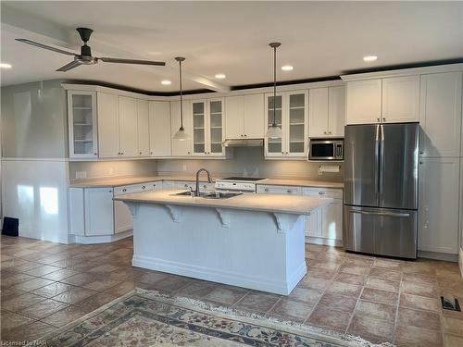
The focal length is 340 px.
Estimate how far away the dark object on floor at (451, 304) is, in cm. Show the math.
Edge pixels: (440, 296), (460, 311)
True span ≈ 23.5 cm
Span in pixels = √((460 − 440)² + (311 − 296)²) = 25 px
Depth = focal length × true span ÷ span in pixels = 340 × 23.5 ÷ 25 = 319.6 cm
